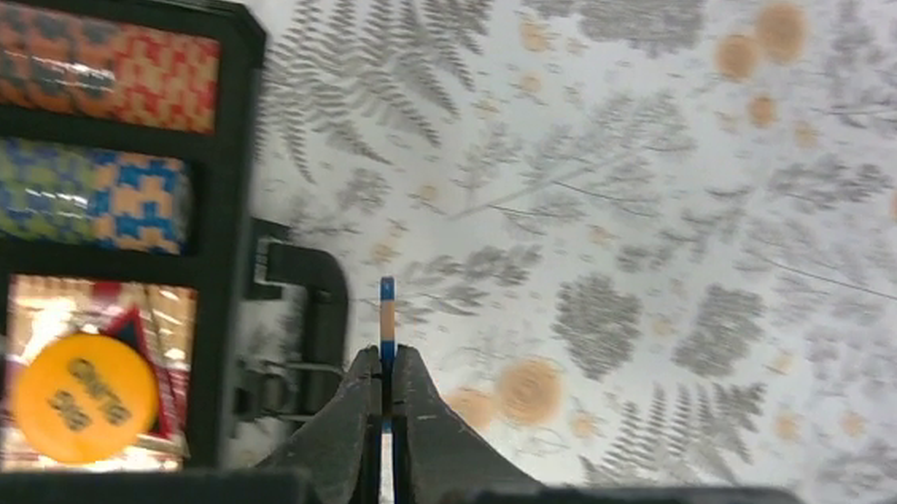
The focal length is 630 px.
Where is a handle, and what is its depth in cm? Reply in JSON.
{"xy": [317, 291], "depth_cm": 30.3}
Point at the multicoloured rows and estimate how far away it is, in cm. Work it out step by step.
Location: (38, 53)
Opposite edges: (36, 108), (53, 11)
Span in pixels = √((53 − 36)² + (108 − 11)²) = 98 px
Real span ≈ 3.7 cm
Distance = focal length × real span / span in pixels = 630 × 3.7 / 98 = 23.8 cm
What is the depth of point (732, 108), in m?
0.393
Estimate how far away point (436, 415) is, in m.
0.101
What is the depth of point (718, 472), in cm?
40.0
